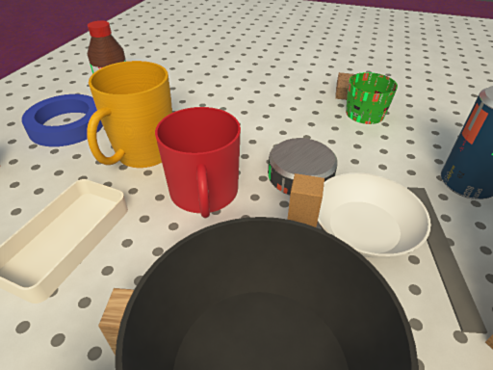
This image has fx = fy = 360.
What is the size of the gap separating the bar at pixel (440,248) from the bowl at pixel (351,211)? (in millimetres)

23 millimeters

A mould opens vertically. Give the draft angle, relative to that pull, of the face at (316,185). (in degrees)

90°

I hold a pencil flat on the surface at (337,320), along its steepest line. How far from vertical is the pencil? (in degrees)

26°

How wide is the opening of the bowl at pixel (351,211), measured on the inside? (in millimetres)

115 millimeters

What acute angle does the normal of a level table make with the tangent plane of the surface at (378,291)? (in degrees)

3°

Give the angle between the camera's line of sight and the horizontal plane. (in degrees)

42°

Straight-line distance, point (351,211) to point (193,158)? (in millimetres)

190 millimeters

